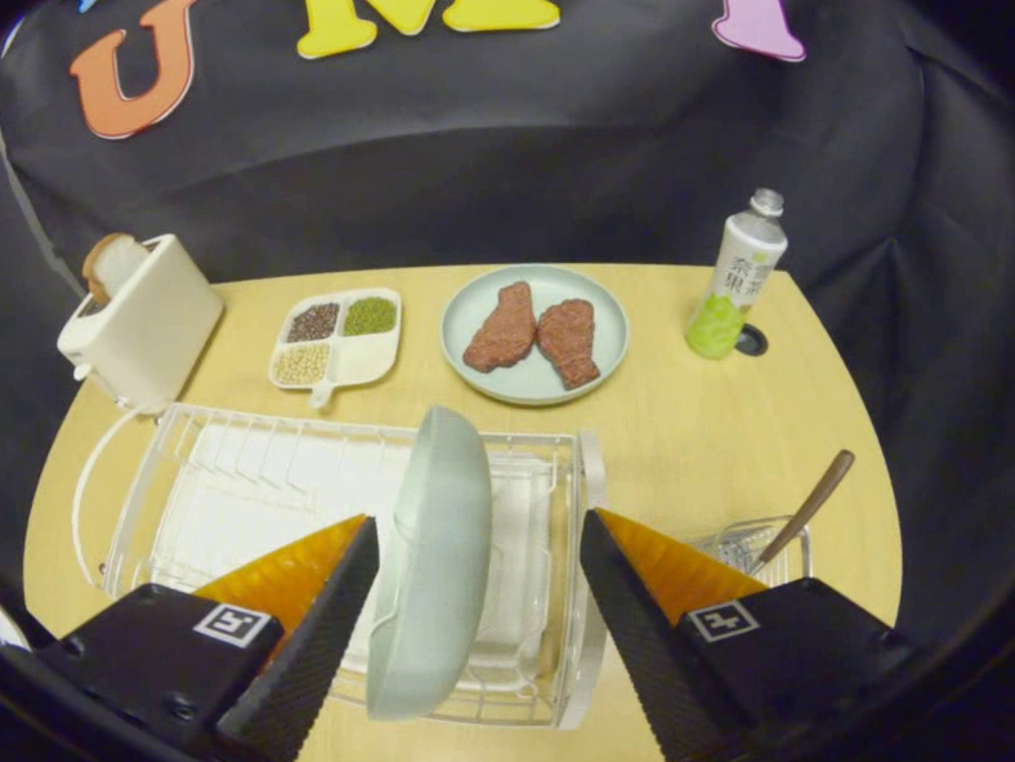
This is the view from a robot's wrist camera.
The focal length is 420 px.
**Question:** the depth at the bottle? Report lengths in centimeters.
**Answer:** 28.6

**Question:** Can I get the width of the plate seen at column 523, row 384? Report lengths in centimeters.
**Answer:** 20.4

